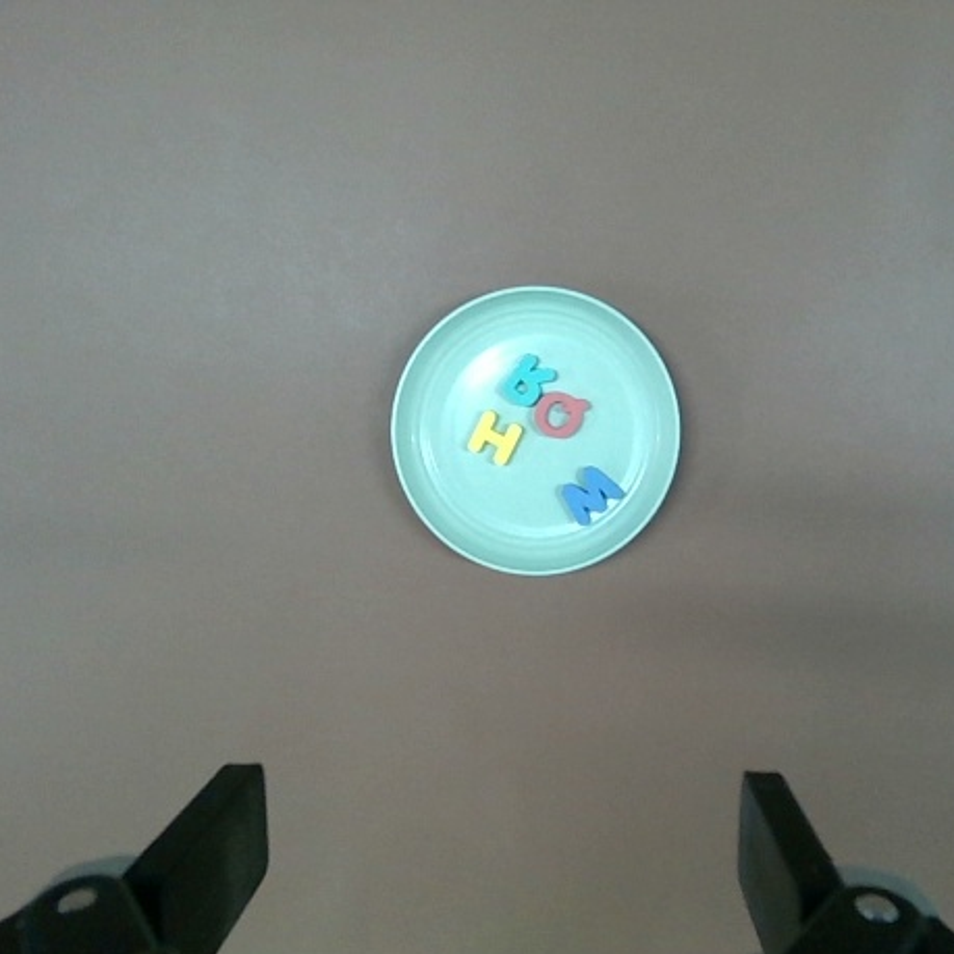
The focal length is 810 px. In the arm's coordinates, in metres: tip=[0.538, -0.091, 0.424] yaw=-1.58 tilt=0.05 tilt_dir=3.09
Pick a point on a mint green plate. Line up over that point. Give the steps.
Mint green plate: at (510, 514)
Going straight down, the gripper lands at: (542, 513)
Offset right in the picture ≈ -0.023 m
Offset up in the picture ≈ -0.001 m
Picture right, in the arm's axes = (cos(yaw), sin(yaw)) = (cos(-1.58), sin(-1.58)) = (-0.009, -1.000)
Picture up, in the arm's axes = (-sin(yaw), cos(yaw)) = (1.000, -0.009)
Move = offset right × picture right + offset up × picture up = -0.023 × (-0.009, -1.000) + (-0.001) × (1.000, -0.009) = (-0.001, 0.023) m
New position = tip + move = (0.538, -0.091) + (-0.001, 0.023) = (0.537, -0.068) m
Length of the move = √((-0.001)² + 0.023²) = 0.023 m
Lined up already (within 0.02 m)? 0.023 ≥ 0.02, so no
